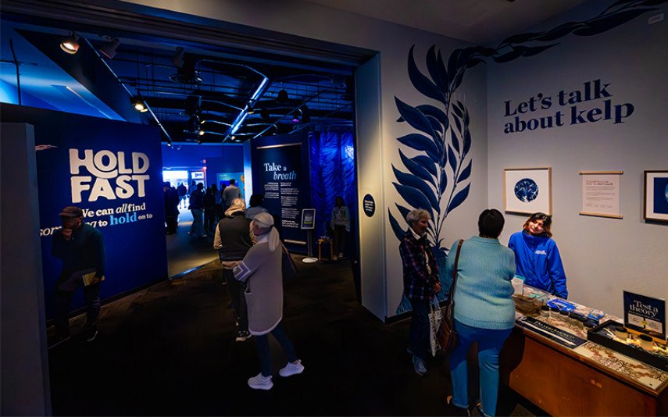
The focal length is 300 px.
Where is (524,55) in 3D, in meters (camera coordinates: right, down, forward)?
(2.62, -2.11, 4.17)

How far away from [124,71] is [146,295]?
234 inches

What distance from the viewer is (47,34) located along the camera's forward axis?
4.27 metres

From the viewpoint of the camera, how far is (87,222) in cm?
465

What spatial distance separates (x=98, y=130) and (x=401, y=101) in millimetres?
4737

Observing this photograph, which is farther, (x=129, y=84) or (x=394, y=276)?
(x=129, y=84)

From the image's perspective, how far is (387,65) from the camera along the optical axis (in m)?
3.93

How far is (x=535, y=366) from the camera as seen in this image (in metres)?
2.34

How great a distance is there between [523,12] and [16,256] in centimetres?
532

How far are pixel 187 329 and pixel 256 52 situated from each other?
3674 mm

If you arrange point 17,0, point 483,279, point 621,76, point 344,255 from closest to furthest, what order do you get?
1. point 483,279
2. point 17,0
3. point 621,76
4. point 344,255

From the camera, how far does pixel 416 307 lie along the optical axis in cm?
300

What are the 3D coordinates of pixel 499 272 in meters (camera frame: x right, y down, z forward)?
(1.16, 0.45, 2.12)

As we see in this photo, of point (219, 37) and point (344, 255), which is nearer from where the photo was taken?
point (219, 37)

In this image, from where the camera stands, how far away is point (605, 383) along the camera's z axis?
1907mm

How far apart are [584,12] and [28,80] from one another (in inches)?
330

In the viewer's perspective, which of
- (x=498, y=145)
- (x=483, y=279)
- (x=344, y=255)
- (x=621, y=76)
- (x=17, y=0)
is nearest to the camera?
(x=483, y=279)

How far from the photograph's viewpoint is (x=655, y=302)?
6.46ft

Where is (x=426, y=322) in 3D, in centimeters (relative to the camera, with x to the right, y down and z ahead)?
(91, 112, 298)

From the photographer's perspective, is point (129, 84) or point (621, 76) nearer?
point (621, 76)

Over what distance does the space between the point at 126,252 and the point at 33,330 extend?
12.9ft

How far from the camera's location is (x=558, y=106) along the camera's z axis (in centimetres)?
383

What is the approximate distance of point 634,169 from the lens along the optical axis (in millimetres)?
3203
